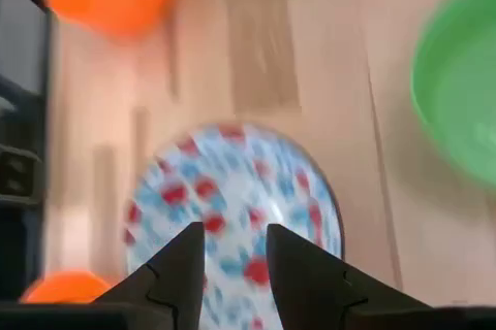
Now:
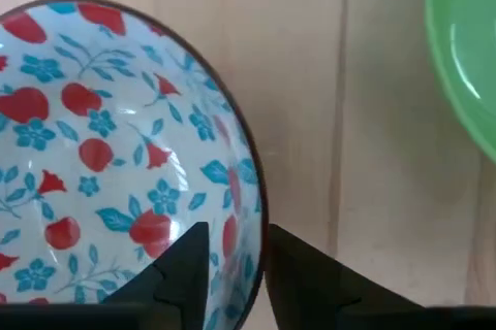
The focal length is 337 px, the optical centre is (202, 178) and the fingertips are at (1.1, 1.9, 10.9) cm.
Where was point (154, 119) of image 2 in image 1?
[253, 194]
